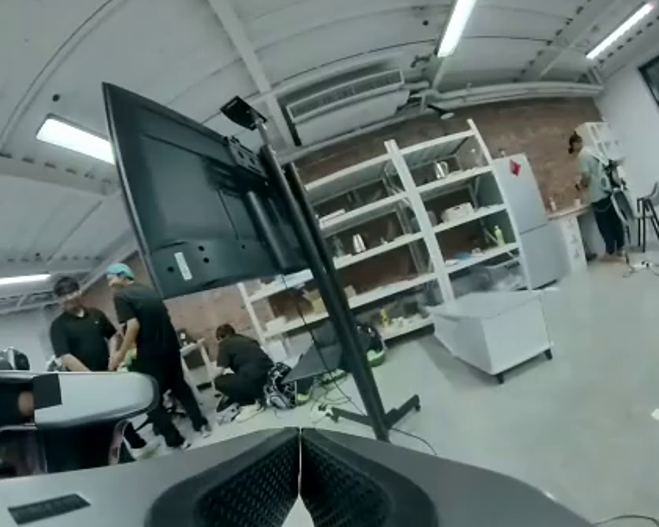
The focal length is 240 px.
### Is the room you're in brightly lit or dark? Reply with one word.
Bright

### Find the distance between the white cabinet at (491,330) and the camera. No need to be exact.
About 1.2 meters.

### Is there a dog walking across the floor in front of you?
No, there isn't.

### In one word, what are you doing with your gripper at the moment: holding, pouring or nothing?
Nothing

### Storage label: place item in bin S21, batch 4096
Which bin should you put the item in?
Bin S21

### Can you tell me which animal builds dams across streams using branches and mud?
The beaver

